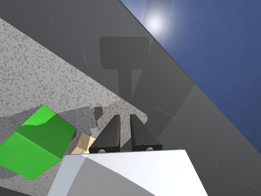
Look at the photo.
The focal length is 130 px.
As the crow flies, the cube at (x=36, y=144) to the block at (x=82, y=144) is six centimetres.
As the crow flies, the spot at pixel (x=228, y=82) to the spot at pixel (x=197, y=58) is twenty-nine centimetres.
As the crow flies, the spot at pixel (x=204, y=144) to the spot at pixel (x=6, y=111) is thirty-two centimetres.
